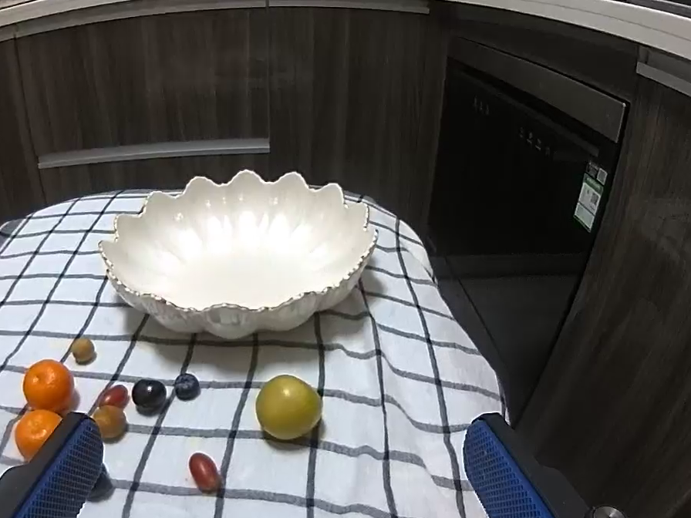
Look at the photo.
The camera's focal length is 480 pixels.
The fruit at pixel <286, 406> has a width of 4.6 cm.
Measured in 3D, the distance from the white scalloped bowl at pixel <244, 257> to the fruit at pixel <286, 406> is 25.9 cm.
